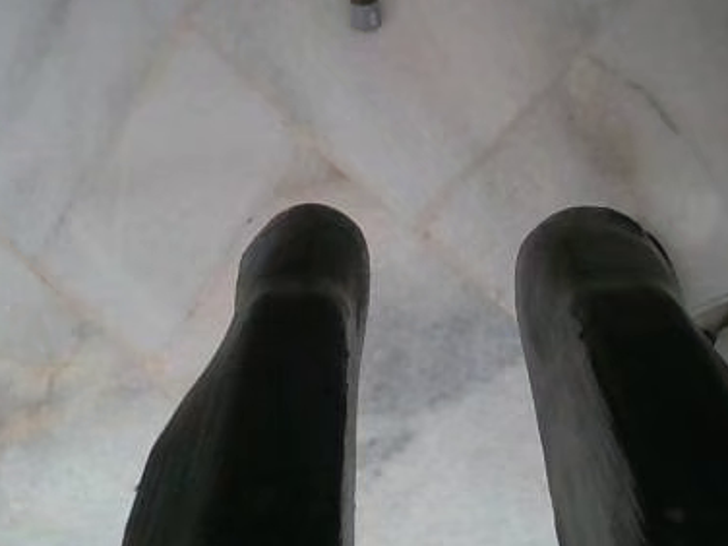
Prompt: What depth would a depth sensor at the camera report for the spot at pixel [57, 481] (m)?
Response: 0.708 m

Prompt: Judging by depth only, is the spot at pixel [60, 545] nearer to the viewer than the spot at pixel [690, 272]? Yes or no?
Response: no

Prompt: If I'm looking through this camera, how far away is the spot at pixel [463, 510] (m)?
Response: 0.657 m

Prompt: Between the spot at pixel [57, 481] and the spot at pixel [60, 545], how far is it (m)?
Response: 0.057 m

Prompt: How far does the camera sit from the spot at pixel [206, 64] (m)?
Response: 0.636 m

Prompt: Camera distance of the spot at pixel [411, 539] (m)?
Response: 0.667 m

